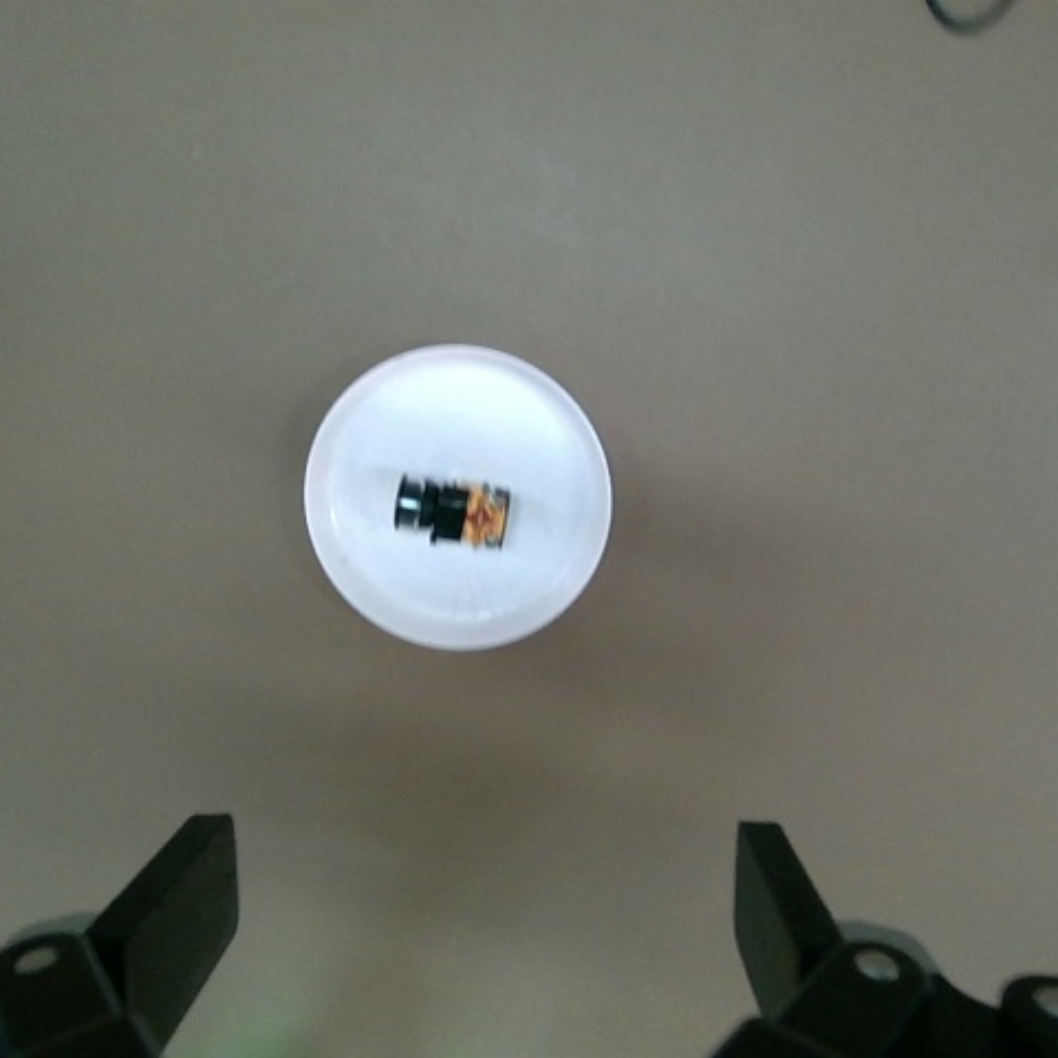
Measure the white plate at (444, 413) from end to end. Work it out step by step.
True span ≈ 18.3 cm
Endpoints: (305, 498), (609, 498)
Apparent span = 609 - 305 = 304 px
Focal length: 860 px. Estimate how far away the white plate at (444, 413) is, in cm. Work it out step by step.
Depth = focal length × true span / apparent span = 860 × 18.3 / 304 = 51.8 cm
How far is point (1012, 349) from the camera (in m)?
0.504
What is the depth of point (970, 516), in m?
0.526
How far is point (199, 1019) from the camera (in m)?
0.603
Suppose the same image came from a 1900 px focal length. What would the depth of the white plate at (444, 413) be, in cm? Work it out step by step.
Depth = focal length × true span / apparent span = 1900 × 18.3 / 304 = 114.4 cm
